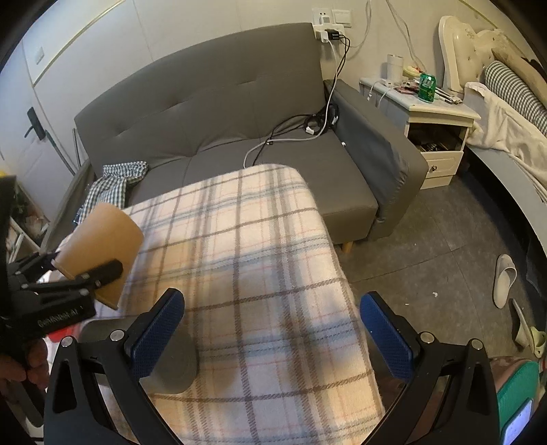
Distance from the plaid cloth seen at column 256, row 257 to the spot at pixel column 226, row 51?
A. 0.19 meters B. 0.10 meters C. 0.76 meters D. 0.38 meters
C

Range to the grey cup seen at column 174, row 359?
A. 0.24 meters B. 0.13 meters
B

What is the depth value of the grey sofa seen at column 239, row 120?
A. 2.71 meters B. 0.73 meters C. 1.41 meters
B

Depth of the plaid cloth seen at column 256, row 257 from the viewer?
A. 0.15 meters B. 0.22 meters
B

How far away from the viewer does the brown cup seen at column 103, row 246 sit?
A. 0.62 meters B. 0.30 meters C. 0.15 meters
C

Looking at this photo, is the spot at pixel column 270, row 406 or the spot at pixel column 229, row 373 farther from where the picture was taken?
A. the spot at pixel column 229, row 373 B. the spot at pixel column 270, row 406
A

